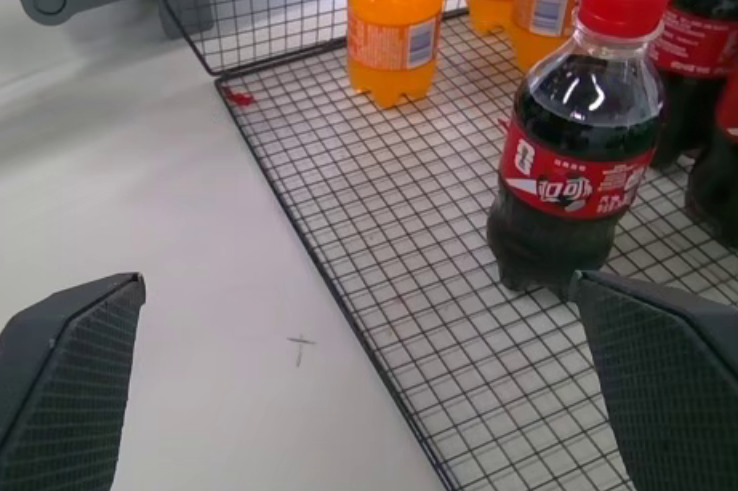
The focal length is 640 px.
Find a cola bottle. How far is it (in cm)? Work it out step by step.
Position in the image: (580, 141)
Edge pixels: (512, 114), (655, 148)
Apparent size = sqrt((655 - 512)^2 + (148 - 114)^2) = 147 px
Physical size: about 5.9 cm
Depth = focal length * physical size / apparent size = 640 * 5.9 / 147 = 25.7 cm
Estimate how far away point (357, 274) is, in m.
0.343
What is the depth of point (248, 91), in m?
0.463
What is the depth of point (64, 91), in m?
0.478
